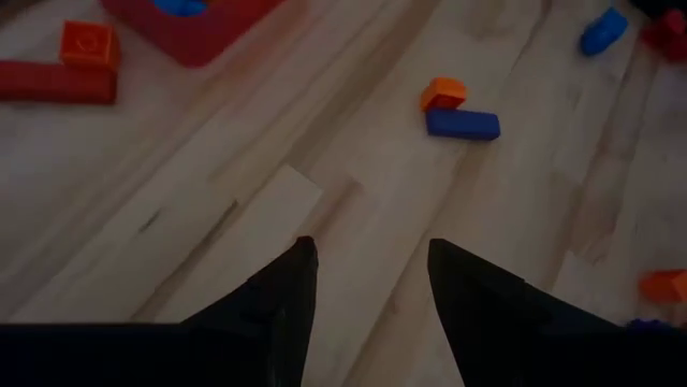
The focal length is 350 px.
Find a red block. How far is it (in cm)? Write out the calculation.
Pixel: (41, 82)
Edge pixels: (57, 101), (58, 65)
Size in pixels = sqrt((58 - 57)^2 + (101 - 65)^2) = 36 px
Real size: about 2.7 cm
Distance from the camera = focal length * real size / size in pixels = 350 * 2.7 / 36 = 26.3 cm
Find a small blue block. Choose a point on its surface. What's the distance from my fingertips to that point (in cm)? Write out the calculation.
Where the fingertips would meet: at (378, 257), depth: about 11.0 cm
Small blue block: at (604, 31), depth: about 42.8 cm
Ahead = object depth - fingertip depth = 42.8 - 11.0 = 31.8 cm
Right of the fingertips: about 31.3 cm
Down from the fingertips: about -22.4 cm
Straight-line distance = sqrt(ahead^2 + right^2 + down^2) = sqrt(31.8^2 + 31.3^2 + (-22.4)^2) = 49.9 cm
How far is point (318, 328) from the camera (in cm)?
26.2
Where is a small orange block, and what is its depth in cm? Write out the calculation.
Pixel: (444, 95)
Edge pixels: (422, 95), (465, 91)
Size in pixels = sqrt((465 - 422)^2 + (95 - 91)^2) = 43 px
Real size: about 4.1 cm
Distance from the camera = focal length * real size / size in pixels = 350 * 4.1 / 43 = 33.4 cm
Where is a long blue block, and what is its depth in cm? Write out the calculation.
Pixel: (458, 124)
Edge pixels: (461, 137), (464, 110)
Size in pixels = sqrt((464 - 461)^2 + (137 - 110)^2) = 27 px
Real size: about 2.7 cm
Distance from the camera = focal length * real size / size in pixels = 350 * 2.7 / 27 = 35.0 cm
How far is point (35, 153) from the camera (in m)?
0.25
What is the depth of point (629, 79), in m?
0.46
